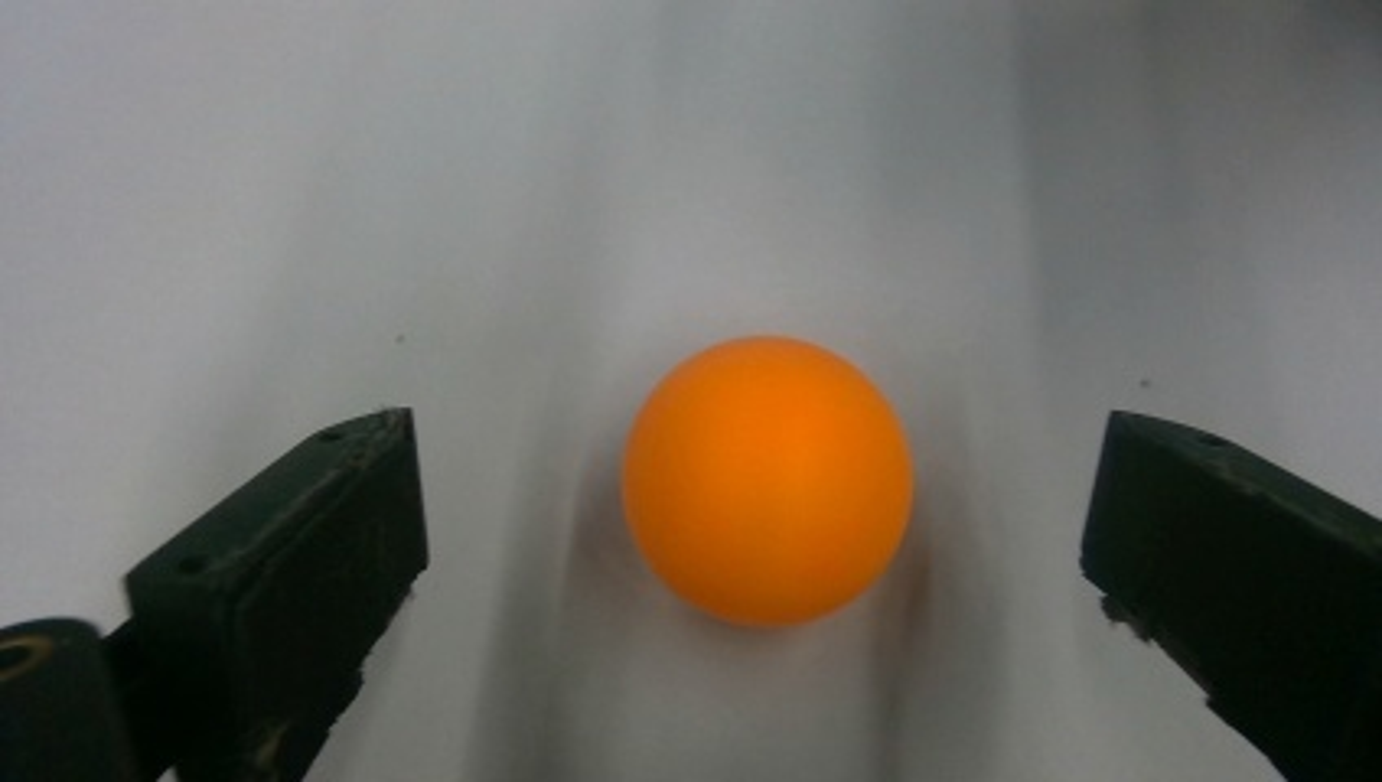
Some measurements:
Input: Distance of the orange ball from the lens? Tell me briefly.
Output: Around 81 millimetres.
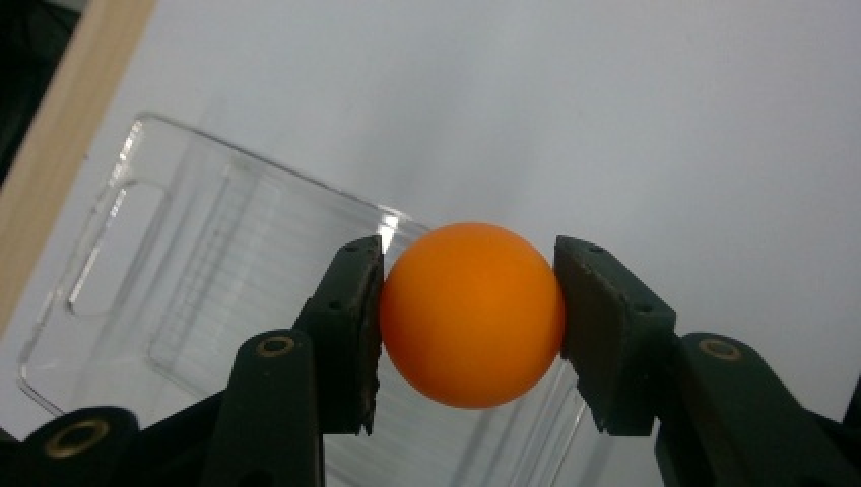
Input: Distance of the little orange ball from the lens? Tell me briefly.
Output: Around 73 millimetres.
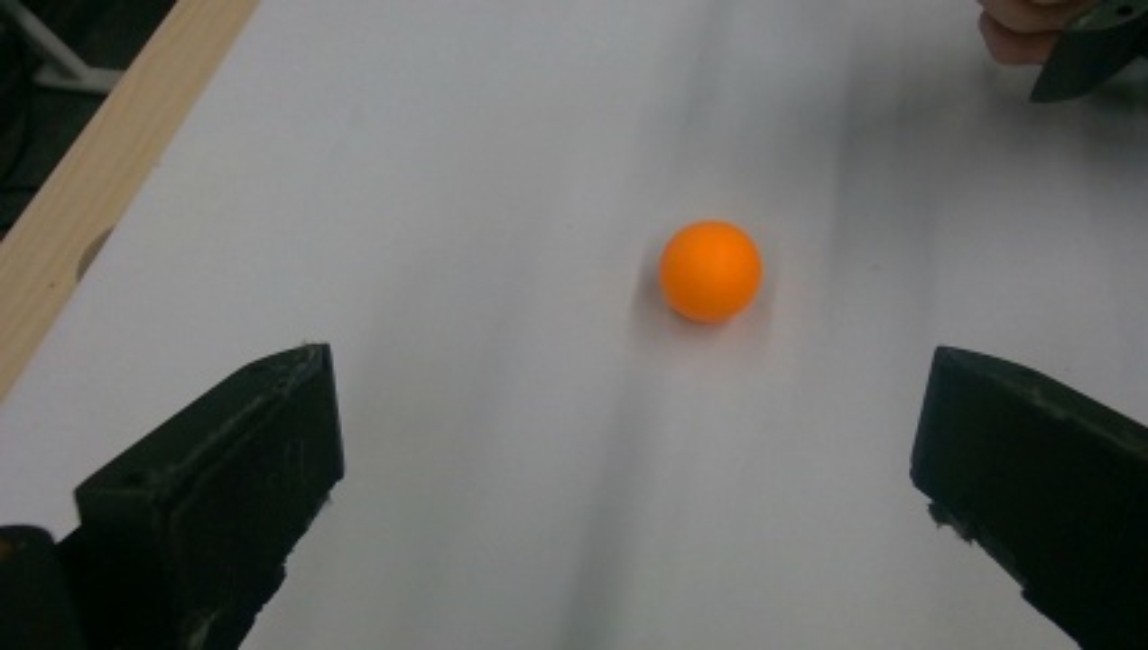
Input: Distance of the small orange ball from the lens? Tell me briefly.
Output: Around 216 millimetres.
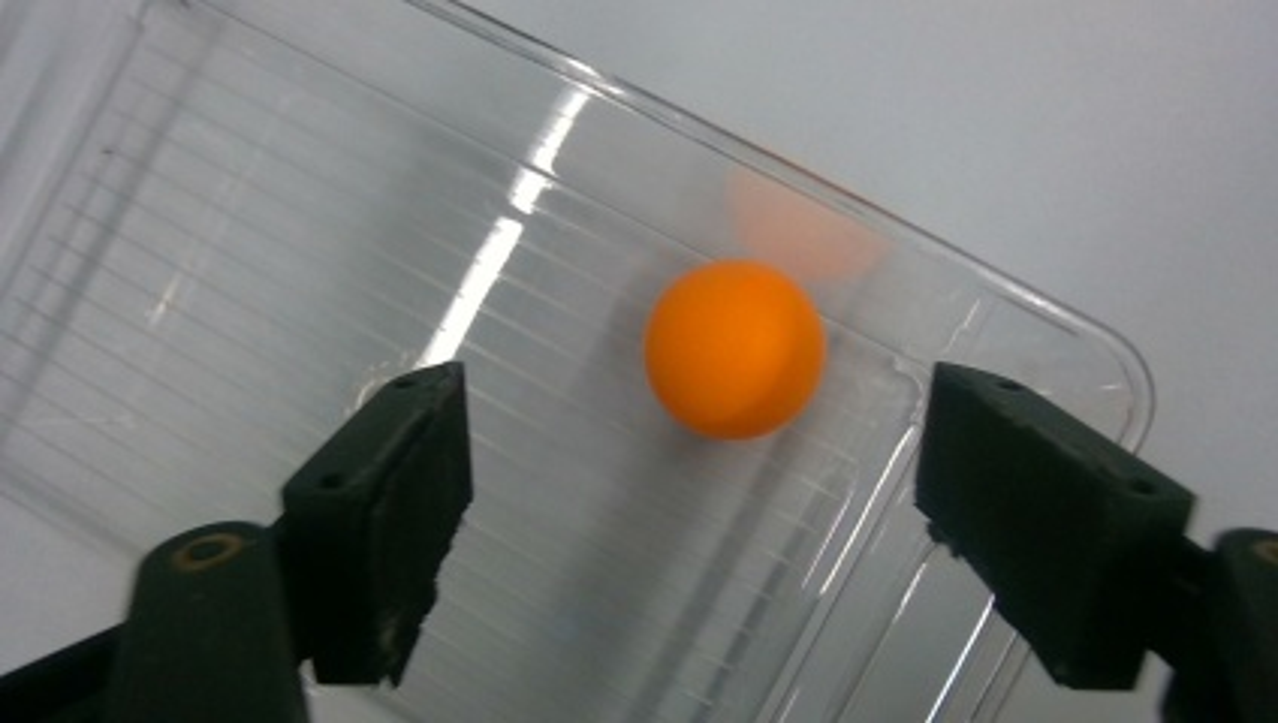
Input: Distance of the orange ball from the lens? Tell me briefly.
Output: Around 130 millimetres.
